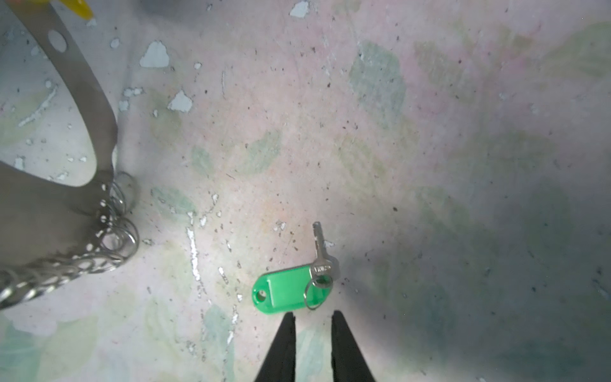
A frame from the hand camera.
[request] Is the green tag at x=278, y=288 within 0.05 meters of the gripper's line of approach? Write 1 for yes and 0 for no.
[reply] 1
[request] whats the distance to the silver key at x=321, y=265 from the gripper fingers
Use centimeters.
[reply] 3.9 centimeters, roughly.
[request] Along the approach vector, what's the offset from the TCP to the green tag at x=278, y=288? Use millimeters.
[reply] 34 millimeters from the fingertips.
